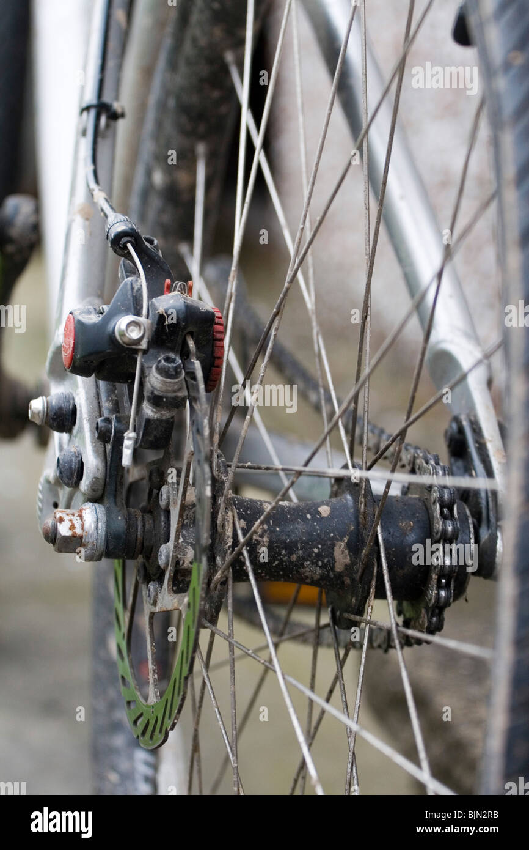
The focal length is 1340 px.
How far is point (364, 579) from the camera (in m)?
0.560
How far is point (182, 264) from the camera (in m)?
0.863
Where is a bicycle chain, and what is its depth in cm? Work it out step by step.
Pixel: (439, 529)
Edges: (413, 446), (441, 630)
Span in the image = √((441 − 413)² + (630 − 446)²) = 186 px
Real span ≈ 7.8 cm
Depth = focal length × real span / span in the image = 1340 × 7.8 / 186 = 56.2 cm
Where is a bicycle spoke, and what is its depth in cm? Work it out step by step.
Pixel: (424, 336)
Edges: (360, 573), (482, 101)
Span in the image = √((482 − 360)² + (573 − 101)²) = 488 px
Real span ≈ 20.8 cm
Depth = focal length × real span / span in the image = 1340 × 20.8 / 488 = 57.1 cm
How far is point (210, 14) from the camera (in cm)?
75.8
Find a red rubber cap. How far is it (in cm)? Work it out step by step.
Pixel: (217, 352)
Edges: (211, 392), (220, 311)
Span in the image = √((220 − 211)² + (392 − 311)²) = 81 px
Real span ≈ 3.3 cm
Depth = focal length × real span / span in the image = 1340 × 3.3 / 81 = 54.6 cm
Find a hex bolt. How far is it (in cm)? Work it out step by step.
Pixel: (78, 531)
Edges: (43, 529), (105, 533)
Span in the image = √((105 − 43)² + (533 − 529)²) = 62 px
Real span ≈ 2.6 cm
Depth = focal length × real span / span in the image = 1340 × 2.6 / 62 = 56.2 cm
